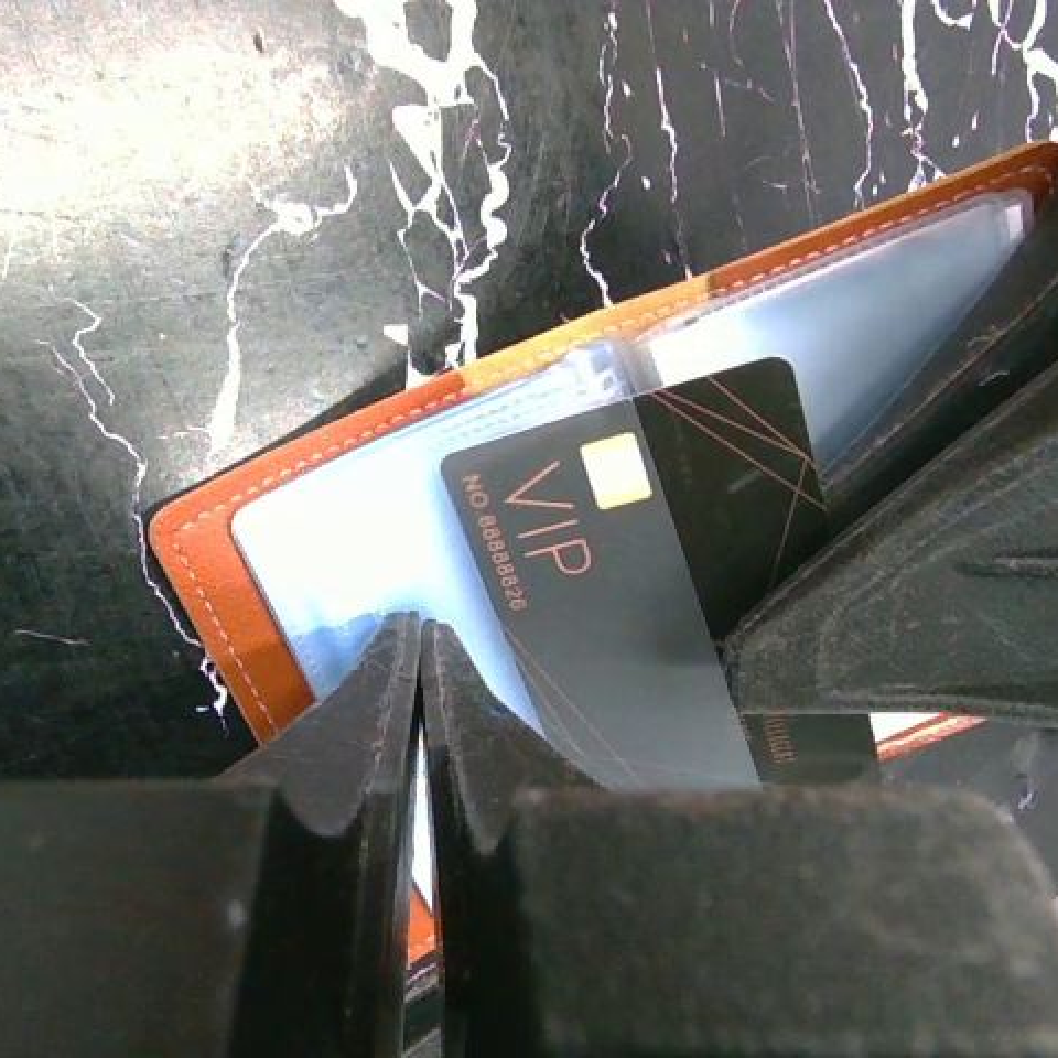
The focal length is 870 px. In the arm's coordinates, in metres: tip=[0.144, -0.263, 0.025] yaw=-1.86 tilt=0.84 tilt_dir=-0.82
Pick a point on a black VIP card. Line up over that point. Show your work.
Black VIP card: at (622, 554)
Where the gripper would land: (388, 625)
Gap right in the picture ≈ 0.025 m
Gap up in the picture ≈ 0.017 m
Picture right, in the arm's axes = (cos(yaw), sin(yaw)) = (cos(-1.86), sin(-1.86)) = (-0.285, -0.958)
Picture up, in the arm's axes = (-sin(yaw), cos(yaw)) = (0.958, -0.285)
Move = gap right × picture right + gap up × picture up = 0.025 × (-0.285, -0.958) + 0.017 × (0.958, -0.285) = (0.009, -0.029) m
Goal = tip + move = (0.144, -0.263) + (0.009, -0.029) = (0.153, -0.292) m
Distance to move = √(0.009² + (-0.029)²) = 0.030 m
Lined up to begin with (within 0.02 m)? 0.030 ≥ 0.02, so no
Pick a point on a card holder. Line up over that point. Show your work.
Card holder: at (336, 530)
Where the gripper would land: (388, 625)
Gap right in the picture ≈ -0.013 m
Gap up in the picture ≈ 0.020 m
Picture right, in the arm's axes = (cos(yaw), sin(yaw)) = (cos(-1.86), sin(-1.86)) = (-0.285, -0.958)
Picture up, in the arm's axes = (-sin(yaw), cos(yaw)) = (0.958, -0.285)
Move = gap right × picture right + gap up × picture up = -0.013 × (-0.285, -0.958) + 0.020 × (0.958, -0.285) = (0.023, 0.007) m
Goal = tip + move = (0.144, -0.263) + (0.023, 0.007) = (0.167, -0.256) m
Distance to move = √(0.023² + 0.007²) = 0.024 m
Lined up to begin with (within 0.02 m)? 0.024 ≥ 0.02, so no
